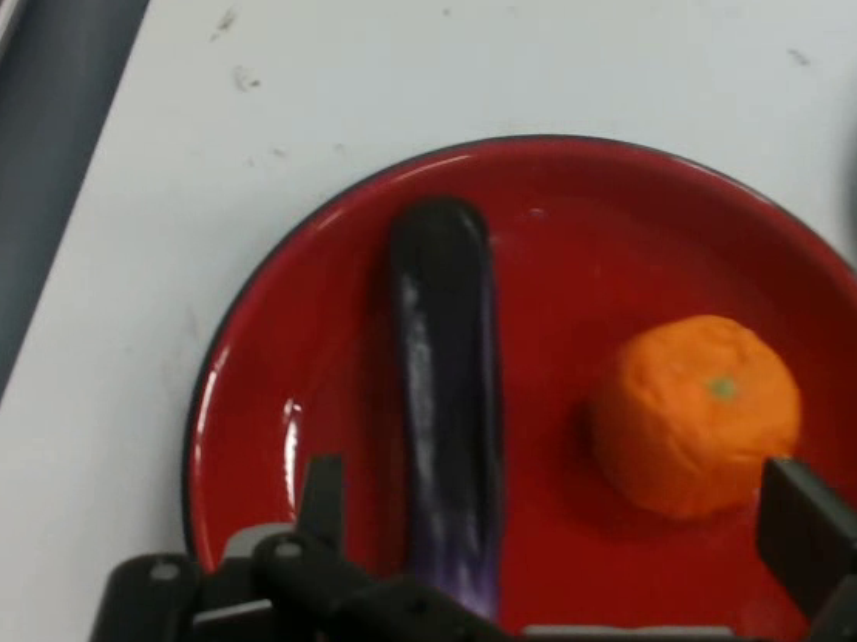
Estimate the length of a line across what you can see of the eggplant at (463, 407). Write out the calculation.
Physical size ≈ 3.2 cm
Opposite edges: (405, 411), (500, 405)
Size in pixels = √((500 - 405)² + (411 - 405)²) = 95 px
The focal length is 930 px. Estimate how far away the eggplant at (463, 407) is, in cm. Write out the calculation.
Distance = focal length × physical size / size in pixels = 930 × 3.2 / 95 = 31.3 cm
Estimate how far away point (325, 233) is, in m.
0.34
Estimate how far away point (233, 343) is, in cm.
32.8
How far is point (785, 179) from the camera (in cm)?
37.4
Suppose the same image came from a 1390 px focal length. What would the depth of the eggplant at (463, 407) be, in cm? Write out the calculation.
Distance = focal length × physical size / size in pixels = 1390 × 3.2 / 95 = 46.8 cm
